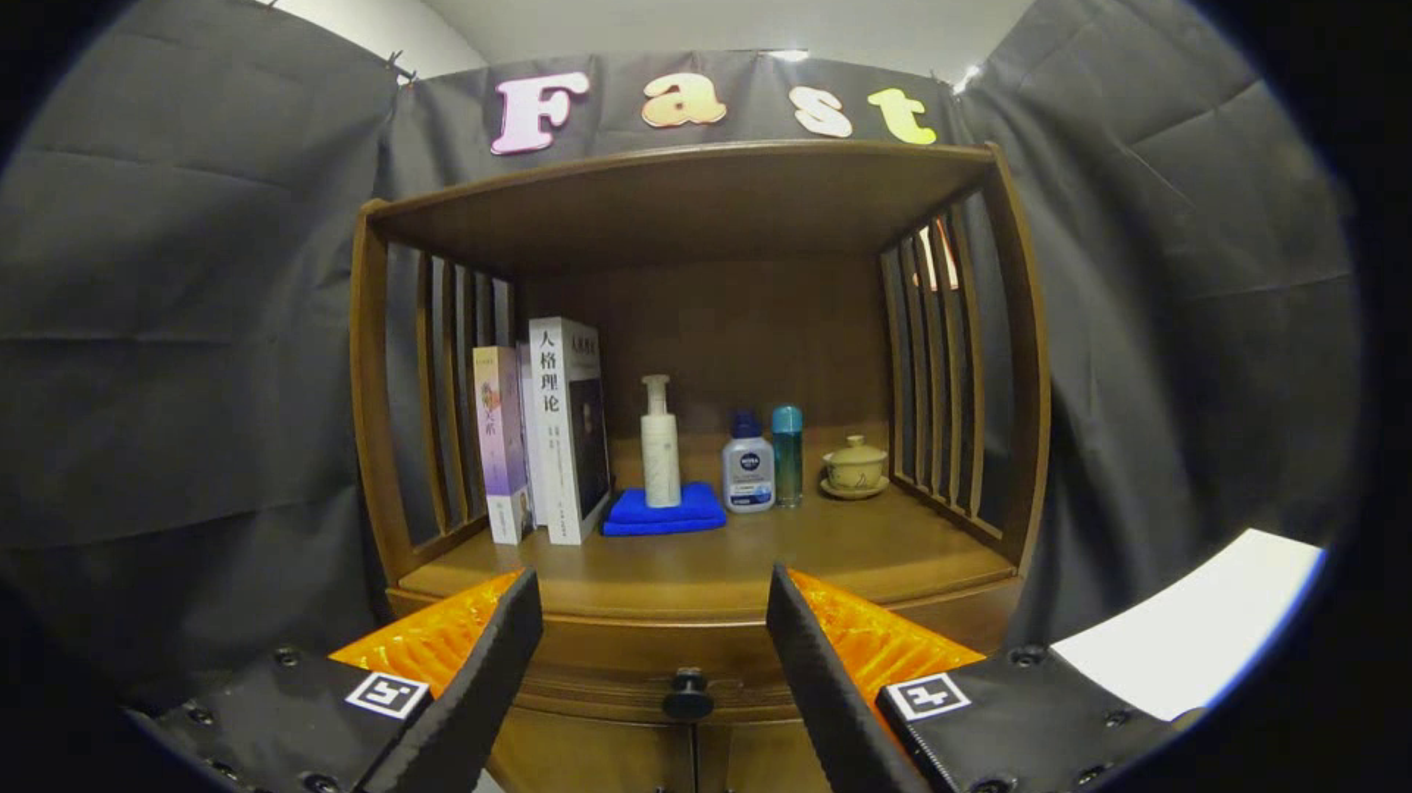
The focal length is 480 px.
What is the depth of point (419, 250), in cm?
46.4
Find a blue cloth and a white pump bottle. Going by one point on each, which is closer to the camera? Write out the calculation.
Blue cloth: pixel (638, 519), depth ≈ 51.0 cm
White pump bottle: pixel (658, 423), depth ≈ 57.1 cm
Comparison: 51.0 < 57.1
Closer: blue cloth
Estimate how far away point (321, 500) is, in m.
0.754
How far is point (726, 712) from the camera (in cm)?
29.9
